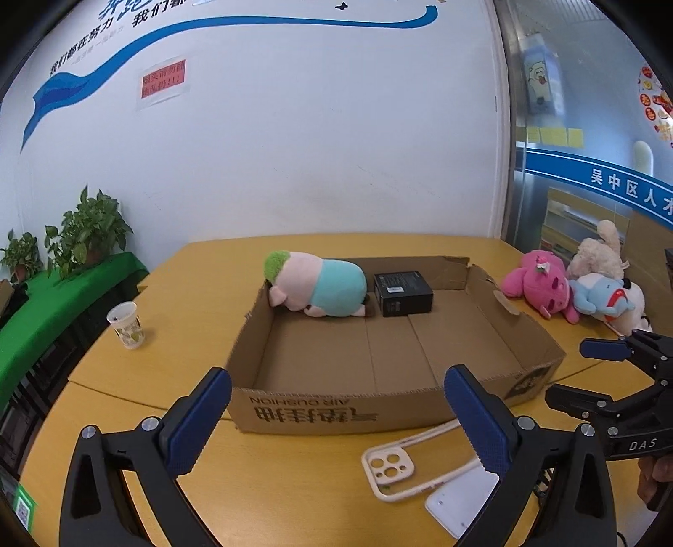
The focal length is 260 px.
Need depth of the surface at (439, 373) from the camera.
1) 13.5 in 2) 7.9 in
1) 13.5 in

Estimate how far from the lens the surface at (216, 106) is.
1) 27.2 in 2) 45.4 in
1) 27.2 in

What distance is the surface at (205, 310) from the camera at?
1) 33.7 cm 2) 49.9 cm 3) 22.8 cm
2) 49.9 cm

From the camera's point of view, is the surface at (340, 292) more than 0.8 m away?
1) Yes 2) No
2) No

